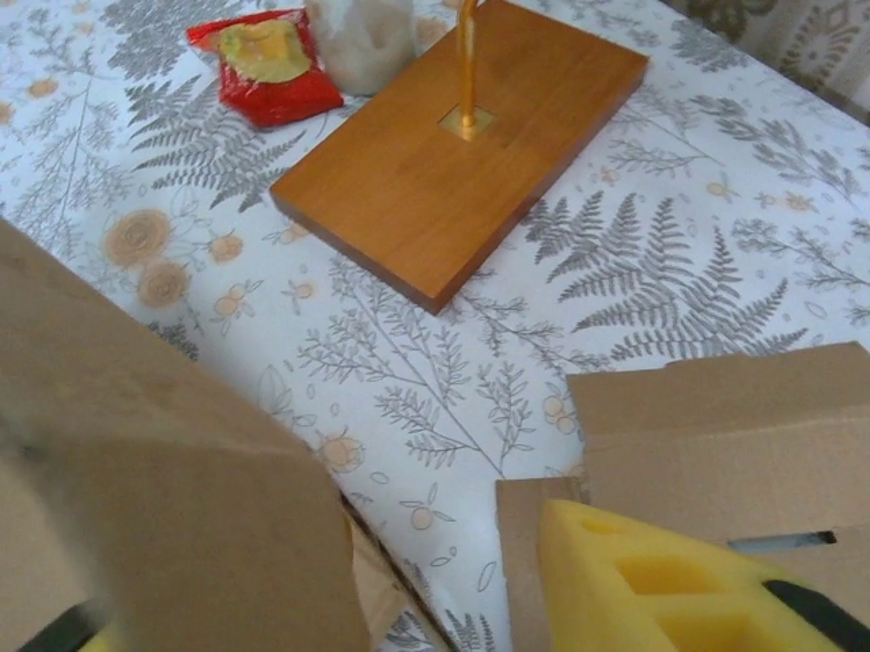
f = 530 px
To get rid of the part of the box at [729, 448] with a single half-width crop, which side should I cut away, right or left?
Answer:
Right
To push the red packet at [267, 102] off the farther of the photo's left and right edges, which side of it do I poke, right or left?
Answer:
Left
